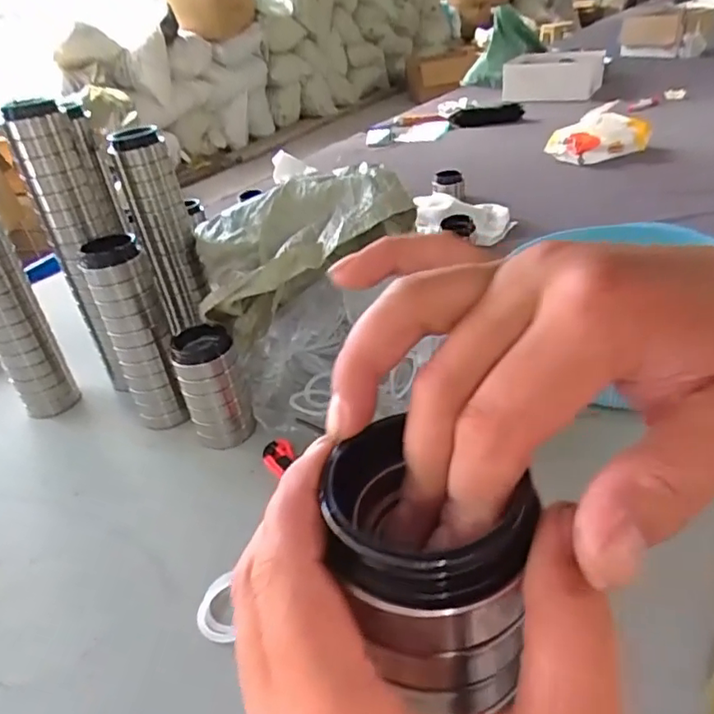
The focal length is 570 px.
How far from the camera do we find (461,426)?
163 mm

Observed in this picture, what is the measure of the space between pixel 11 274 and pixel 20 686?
0.45 meters

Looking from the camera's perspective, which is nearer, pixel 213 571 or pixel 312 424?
pixel 213 571

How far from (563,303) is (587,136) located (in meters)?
1.36

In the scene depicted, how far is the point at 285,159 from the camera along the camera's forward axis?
156.3cm

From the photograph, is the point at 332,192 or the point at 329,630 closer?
the point at 329,630

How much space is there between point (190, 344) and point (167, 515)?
0.18 metres

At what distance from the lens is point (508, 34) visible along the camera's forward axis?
2395 millimetres

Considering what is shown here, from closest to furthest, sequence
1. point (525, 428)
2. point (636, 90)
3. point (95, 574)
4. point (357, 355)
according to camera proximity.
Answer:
1. point (525, 428)
2. point (357, 355)
3. point (95, 574)
4. point (636, 90)

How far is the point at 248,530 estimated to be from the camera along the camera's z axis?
54.5 centimetres

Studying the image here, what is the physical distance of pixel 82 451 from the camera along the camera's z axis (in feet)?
2.22

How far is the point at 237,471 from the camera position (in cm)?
62.0

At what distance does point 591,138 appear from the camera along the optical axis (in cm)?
133.1

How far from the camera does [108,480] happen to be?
0.62 m

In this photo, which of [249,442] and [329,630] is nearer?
[329,630]

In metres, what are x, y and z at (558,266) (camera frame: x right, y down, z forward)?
(0.058, -0.026, 0.163)

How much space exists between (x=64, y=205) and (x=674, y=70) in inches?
92.99

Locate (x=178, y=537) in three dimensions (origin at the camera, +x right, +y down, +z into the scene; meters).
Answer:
(-0.168, 0.171, 0.540)

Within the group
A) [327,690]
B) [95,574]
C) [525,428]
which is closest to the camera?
[327,690]

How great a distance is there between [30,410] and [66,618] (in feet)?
1.16

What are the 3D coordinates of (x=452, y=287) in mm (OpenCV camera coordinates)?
(30, -22, 178)

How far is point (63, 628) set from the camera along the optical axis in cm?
48.0
